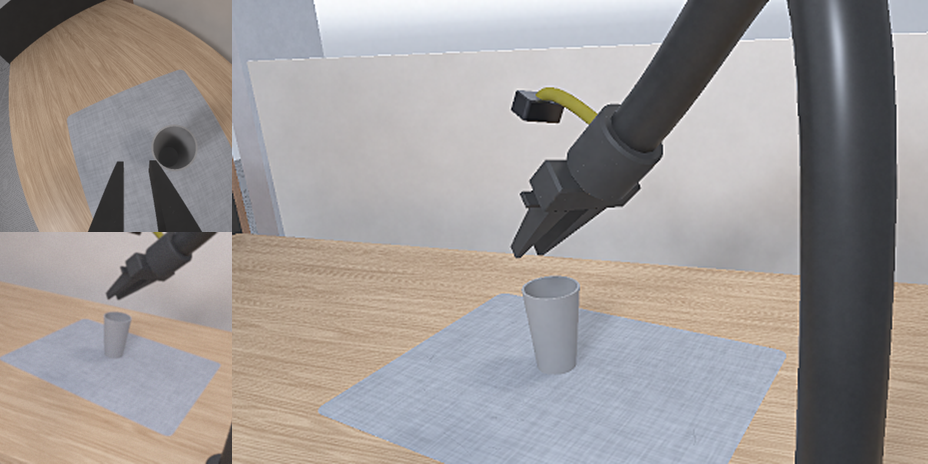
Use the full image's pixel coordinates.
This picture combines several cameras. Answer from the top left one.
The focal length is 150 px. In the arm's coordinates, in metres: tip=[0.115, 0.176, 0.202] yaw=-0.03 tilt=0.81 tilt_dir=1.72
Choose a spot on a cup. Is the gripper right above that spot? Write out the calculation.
Cup: at (174, 148)
Going straight down, the gripper lands at: (145, 172)
Error right in the picture ≈ 0.066 m
Error up in the picture ≈ 0.047 m
Picture right, in the arm's axes = (cos(yaw), sin(yaw)) = (cos(-0.03), sin(-0.03)) = (1.000, -0.030)
Picture up, in the arm's axes = (-sin(yaw), cos(yaw)) = (0.030, 1.000)
Move = error right × picture right + error up × picture up = 0.066 × (1.000, -0.030) + 0.047 × (0.030, 1.000) = (0.067, 0.045) m
New position = tip + move = (0.115, 0.176) + (0.067, 0.045) = (0.182, 0.221) m
Length of the move = √(0.067² + 0.045²) = 0.081 m
Lined up (within 0.02 m)? 0.081 ≥ 0.02, so no
